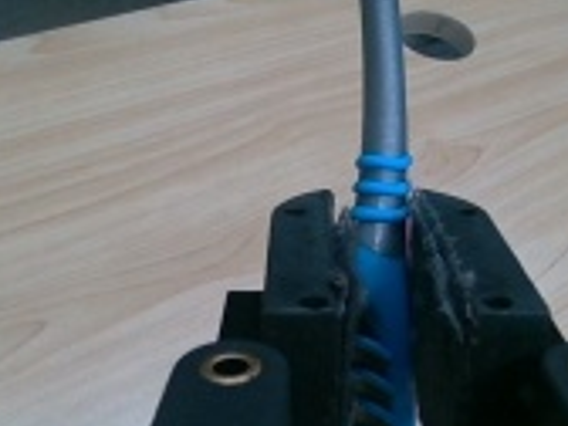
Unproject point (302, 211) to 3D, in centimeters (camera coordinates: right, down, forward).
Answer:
(0.3, 0.0, 11.0)

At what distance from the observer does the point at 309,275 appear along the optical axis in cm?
8.7

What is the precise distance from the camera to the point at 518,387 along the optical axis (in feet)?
0.26

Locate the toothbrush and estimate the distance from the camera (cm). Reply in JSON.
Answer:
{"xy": [383, 366], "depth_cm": 9.8}

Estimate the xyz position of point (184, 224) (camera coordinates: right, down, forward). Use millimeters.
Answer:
(-43, 5, 323)

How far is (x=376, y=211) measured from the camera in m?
0.10

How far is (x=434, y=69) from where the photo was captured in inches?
16.67

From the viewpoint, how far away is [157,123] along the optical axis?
1.192 ft

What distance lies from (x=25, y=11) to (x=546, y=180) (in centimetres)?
139.3

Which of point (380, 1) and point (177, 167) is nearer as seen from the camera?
point (380, 1)

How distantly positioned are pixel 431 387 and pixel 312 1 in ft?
1.29

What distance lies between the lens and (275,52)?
1.354 feet

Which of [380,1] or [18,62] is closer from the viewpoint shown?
[380,1]

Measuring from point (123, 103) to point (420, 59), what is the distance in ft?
0.57

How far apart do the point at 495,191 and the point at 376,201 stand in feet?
0.91

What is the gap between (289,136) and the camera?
0.37 m

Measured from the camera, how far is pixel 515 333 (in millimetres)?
76

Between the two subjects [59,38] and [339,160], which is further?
[59,38]
